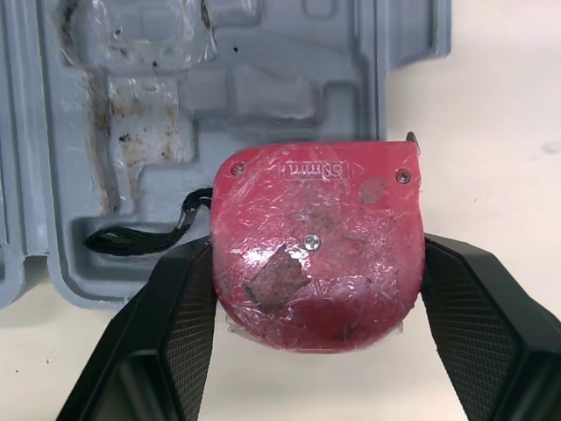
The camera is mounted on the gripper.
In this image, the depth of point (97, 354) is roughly 2.3 inches.
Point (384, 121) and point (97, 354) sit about 4.5 inches from each other.
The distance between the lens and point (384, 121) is 5.1 inches.
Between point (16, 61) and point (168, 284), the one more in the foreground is point (168, 284).
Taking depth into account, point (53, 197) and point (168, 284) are 3.2 inches apart.
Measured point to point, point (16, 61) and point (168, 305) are 4.5 inches apart.
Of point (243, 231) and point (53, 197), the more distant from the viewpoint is point (53, 197).
